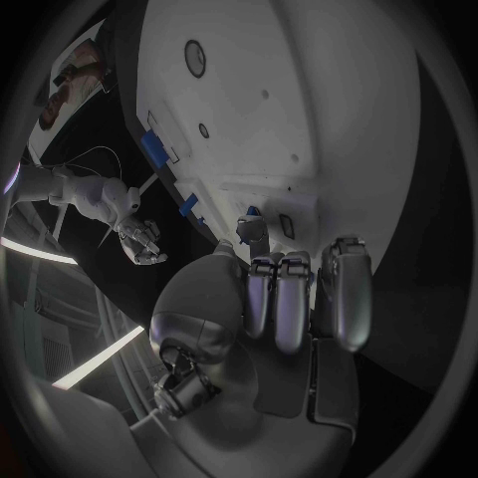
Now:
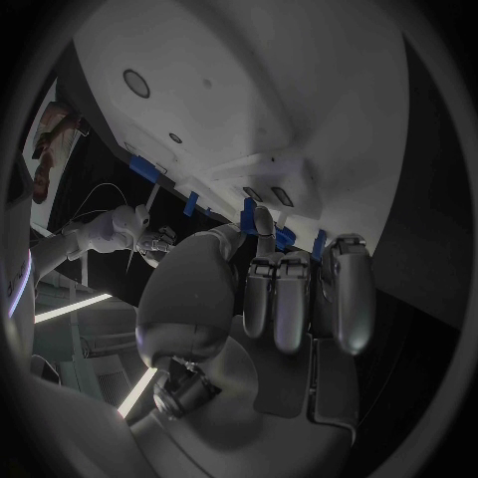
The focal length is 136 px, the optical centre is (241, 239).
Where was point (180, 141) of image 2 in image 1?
[207, 136]
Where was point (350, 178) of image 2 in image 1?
[352, 225]
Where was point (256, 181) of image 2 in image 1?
[266, 203]
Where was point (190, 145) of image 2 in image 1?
[215, 145]
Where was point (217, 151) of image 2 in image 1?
[241, 161]
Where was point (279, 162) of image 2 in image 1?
[294, 193]
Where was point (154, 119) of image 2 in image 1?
[192, 102]
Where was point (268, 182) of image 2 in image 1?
[278, 208]
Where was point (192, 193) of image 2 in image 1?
[192, 196]
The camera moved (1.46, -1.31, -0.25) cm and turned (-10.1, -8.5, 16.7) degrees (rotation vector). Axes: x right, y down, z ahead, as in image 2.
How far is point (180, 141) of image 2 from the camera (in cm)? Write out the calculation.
Same point in image 1: (207, 136)
Lens distortion: too large to triangulate
Estimated depth ≈ 9.9 cm
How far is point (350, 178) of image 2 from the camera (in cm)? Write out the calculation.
Same point in image 1: (352, 225)
Lens distortion: too large to triangulate
Estimated depth ≈ 5.8 cm
